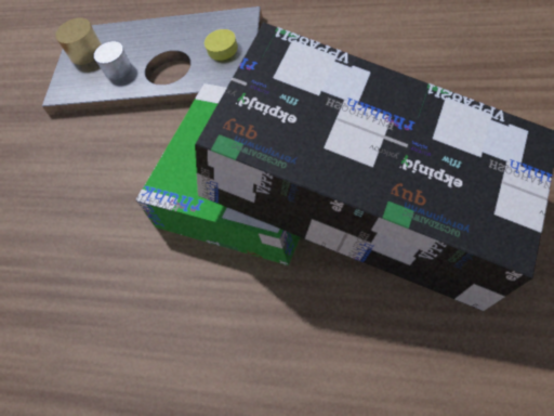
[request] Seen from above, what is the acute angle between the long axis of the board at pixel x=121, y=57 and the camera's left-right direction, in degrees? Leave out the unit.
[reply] 3
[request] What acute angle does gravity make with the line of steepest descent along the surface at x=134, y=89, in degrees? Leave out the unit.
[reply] 90
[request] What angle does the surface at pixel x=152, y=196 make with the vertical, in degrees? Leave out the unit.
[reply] 90
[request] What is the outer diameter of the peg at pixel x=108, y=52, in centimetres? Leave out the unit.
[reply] 1.8
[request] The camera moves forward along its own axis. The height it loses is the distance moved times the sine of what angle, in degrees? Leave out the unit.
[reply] 56
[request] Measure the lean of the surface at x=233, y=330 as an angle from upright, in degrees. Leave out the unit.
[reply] 90
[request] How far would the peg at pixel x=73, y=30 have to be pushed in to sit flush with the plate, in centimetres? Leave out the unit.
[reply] 1.9
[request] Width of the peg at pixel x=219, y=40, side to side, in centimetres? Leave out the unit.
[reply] 2.0
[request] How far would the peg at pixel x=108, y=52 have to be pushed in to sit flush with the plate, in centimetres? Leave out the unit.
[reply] 1.5
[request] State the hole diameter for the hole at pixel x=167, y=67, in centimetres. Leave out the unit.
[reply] 3.1
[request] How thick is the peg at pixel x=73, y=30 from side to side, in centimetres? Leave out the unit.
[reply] 2.4
